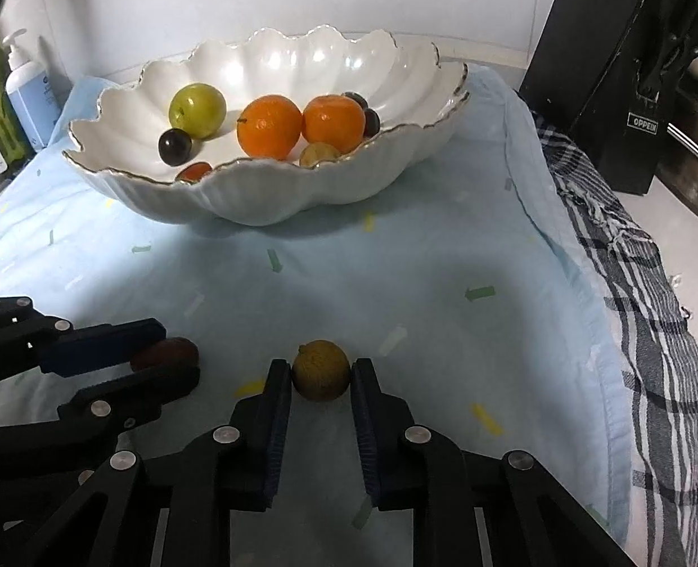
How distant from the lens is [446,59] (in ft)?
1.015

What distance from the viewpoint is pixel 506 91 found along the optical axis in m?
0.265

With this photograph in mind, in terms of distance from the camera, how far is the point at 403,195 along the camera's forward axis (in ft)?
0.663

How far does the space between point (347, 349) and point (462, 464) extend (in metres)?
0.079

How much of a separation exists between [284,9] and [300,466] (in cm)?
39.4

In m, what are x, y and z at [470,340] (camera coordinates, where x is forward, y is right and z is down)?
(0.141, 0.052, 0.024)

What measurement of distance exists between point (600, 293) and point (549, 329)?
53 mm

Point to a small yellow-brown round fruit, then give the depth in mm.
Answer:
(320, 369), 117 mm

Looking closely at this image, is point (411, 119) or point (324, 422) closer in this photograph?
point (324, 422)

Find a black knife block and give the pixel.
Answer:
(613, 73)

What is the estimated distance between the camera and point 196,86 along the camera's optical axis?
221 mm

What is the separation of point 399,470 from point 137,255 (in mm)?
183

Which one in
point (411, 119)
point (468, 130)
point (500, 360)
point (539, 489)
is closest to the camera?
point (539, 489)

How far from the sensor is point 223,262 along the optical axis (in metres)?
0.172

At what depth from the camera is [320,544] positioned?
0.312 ft

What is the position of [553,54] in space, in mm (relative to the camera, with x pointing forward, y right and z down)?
(234, 200, -213)

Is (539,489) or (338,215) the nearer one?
(539,489)

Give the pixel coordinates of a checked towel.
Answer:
(625, 248)

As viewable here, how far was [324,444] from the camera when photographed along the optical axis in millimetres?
118

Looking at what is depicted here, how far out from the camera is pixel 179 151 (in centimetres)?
22.0
